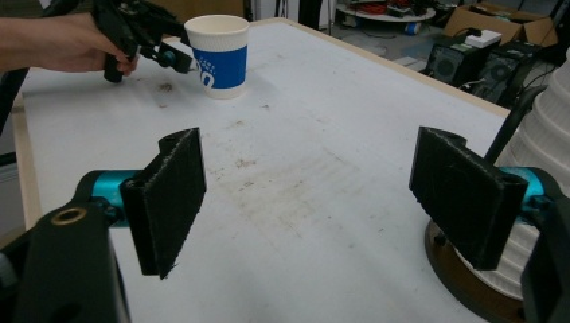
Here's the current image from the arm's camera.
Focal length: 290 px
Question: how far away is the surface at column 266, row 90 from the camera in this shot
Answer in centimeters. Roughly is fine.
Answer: Roughly 43 cm from the viewpoint.

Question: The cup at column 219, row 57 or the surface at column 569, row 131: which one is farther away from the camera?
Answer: I think the cup at column 219, row 57.

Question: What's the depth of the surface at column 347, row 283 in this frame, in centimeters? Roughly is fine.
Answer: Roughly 21 cm.

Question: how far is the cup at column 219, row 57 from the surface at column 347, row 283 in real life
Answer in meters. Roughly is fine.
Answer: About 0.30 m, straight-line.

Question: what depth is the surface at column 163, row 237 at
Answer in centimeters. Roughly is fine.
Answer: Roughly 8 cm.

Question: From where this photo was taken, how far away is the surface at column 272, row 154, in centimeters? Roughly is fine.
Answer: I'd say 32 cm.

